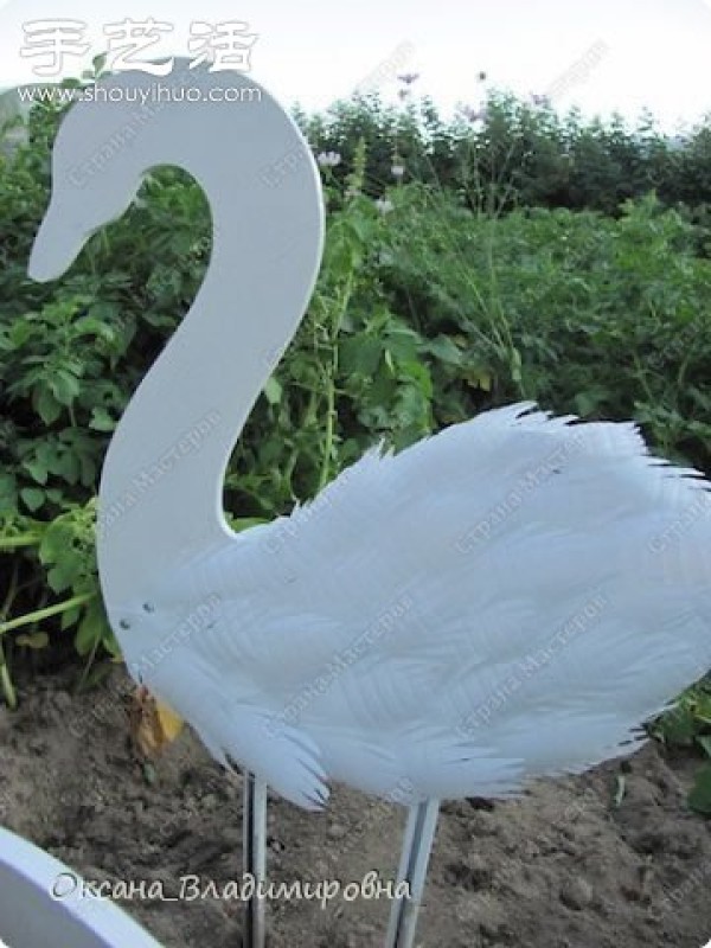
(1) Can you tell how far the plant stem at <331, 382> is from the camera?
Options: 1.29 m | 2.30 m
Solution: 2.30 m
